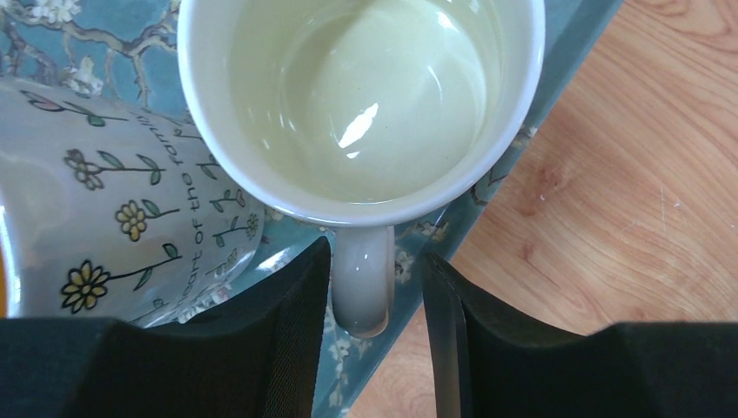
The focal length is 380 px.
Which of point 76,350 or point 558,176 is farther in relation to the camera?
point 558,176

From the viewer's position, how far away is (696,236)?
170 mm

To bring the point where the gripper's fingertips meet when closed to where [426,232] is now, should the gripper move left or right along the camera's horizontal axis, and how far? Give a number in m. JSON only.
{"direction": "right", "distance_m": 0.025}

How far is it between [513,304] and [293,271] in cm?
11.7

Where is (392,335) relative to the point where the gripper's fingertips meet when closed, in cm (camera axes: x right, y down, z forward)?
(0.9, 3.9, 2.5)

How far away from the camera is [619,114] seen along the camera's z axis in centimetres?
16.9

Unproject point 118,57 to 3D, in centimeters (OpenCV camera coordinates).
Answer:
(-12.9, -7.7, 18.6)

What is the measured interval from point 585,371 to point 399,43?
0.140 metres

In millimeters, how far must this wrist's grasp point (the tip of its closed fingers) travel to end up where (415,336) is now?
64

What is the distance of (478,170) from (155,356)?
7.9cm

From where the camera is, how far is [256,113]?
0.121 metres

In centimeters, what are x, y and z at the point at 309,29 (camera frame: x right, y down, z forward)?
(-2.5, -6.8, 13.9)

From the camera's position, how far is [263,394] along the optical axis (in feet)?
0.228

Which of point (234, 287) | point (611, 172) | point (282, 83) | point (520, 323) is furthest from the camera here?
point (234, 287)

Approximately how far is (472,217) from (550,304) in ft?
0.203

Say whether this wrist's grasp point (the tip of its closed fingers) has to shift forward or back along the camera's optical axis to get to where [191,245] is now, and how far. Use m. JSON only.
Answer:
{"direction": "back", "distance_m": 0.030}

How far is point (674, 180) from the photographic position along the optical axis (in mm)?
169

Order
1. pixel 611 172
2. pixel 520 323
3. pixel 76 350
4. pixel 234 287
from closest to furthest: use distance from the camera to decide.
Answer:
pixel 76 350 < pixel 520 323 < pixel 611 172 < pixel 234 287

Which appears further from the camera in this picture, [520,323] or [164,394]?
[520,323]

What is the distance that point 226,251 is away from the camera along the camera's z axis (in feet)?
0.472

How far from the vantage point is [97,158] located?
3.53 inches

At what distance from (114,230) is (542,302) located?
0.573 ft

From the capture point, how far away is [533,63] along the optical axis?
93mm

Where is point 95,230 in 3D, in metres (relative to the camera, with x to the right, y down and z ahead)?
(-0.063, 0.004, 0.083)

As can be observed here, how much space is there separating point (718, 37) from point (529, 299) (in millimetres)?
141

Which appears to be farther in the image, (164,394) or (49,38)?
(49,38)

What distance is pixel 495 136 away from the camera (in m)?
0.100
